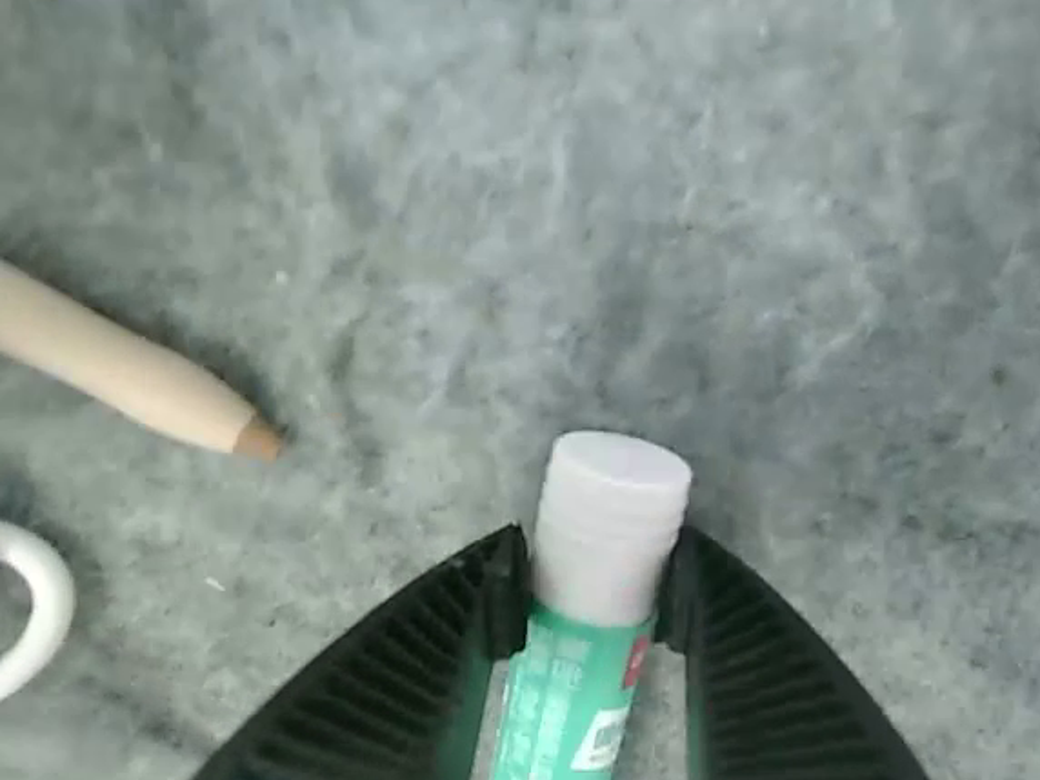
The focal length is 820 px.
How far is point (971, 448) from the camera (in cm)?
12.9
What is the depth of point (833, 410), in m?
0.13
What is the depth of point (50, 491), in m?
0.13
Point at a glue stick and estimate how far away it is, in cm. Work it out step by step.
Position in the image: (586, 626)
Opposite edges: (525, 642), (639, 668)
Span in pixels = sqrt((639 - 525)^2 + (668 - 642)^2) = 117 px
Physical span: about 1.7 cm
Depth = focal length * physical span / span in pixels = 820 * 1.7 / 117 = 11.9 cm
